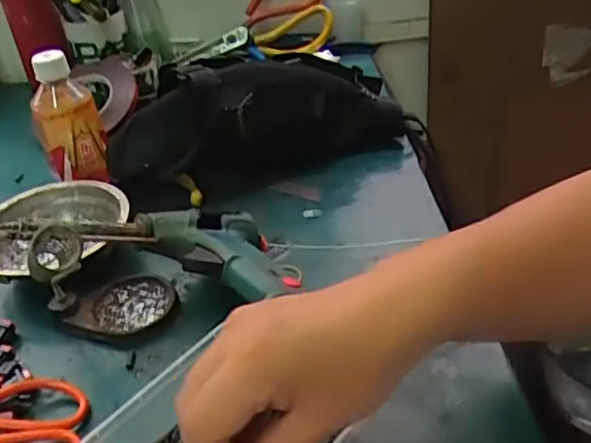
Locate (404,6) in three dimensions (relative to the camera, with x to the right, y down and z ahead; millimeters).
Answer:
(118, -235, 673)

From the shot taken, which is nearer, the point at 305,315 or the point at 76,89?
the point at 305,315

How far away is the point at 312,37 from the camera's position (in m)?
0.718

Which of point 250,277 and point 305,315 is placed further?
point 250,277

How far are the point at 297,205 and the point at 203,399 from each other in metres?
0.310

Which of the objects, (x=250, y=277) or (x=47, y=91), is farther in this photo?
(x=47, y=91)

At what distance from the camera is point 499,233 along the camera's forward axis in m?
0.315

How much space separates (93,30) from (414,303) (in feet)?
2.000

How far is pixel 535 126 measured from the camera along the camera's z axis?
32.76 inches

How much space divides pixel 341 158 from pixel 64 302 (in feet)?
0.931

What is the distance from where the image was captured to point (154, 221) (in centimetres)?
44.4

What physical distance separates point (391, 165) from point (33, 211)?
0.330 meters

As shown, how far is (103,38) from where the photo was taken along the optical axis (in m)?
0.746

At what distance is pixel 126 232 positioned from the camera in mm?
431

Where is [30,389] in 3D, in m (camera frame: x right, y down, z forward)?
(-0.172, 0.110, 0.389)

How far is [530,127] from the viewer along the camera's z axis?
32.74 inches

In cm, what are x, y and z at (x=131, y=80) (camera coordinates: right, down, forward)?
(-18.5, -15.9, 68.1)

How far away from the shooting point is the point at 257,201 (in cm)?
54.0

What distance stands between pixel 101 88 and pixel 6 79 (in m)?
0.238

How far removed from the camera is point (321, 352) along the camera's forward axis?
253 mm

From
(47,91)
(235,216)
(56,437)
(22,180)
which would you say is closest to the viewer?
(56,437)

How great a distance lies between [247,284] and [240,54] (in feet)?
1.431

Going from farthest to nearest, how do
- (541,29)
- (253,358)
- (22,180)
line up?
(541,29) > (22,180) > (253,358)
